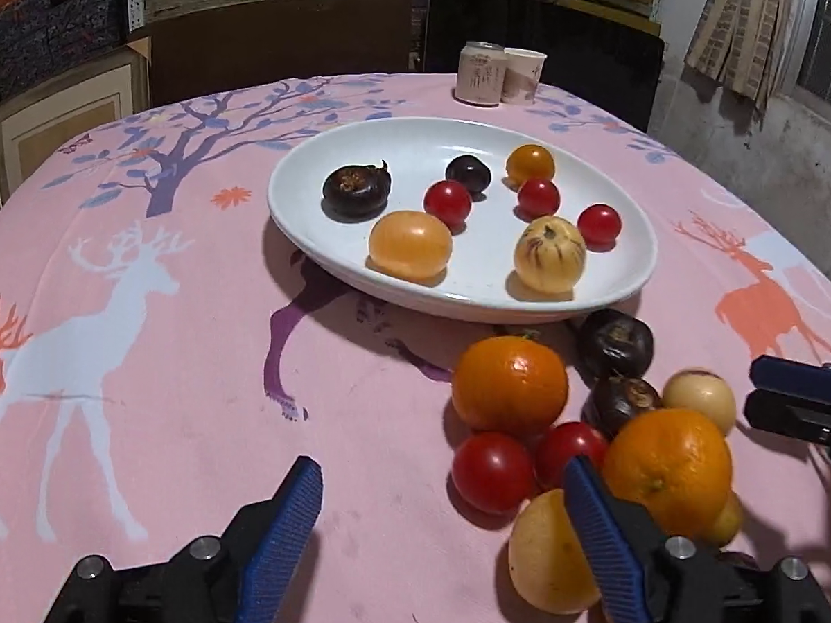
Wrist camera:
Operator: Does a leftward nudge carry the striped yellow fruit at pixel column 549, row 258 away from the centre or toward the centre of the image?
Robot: toward the centre
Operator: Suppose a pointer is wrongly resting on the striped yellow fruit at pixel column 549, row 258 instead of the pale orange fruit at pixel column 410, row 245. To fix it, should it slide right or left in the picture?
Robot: left
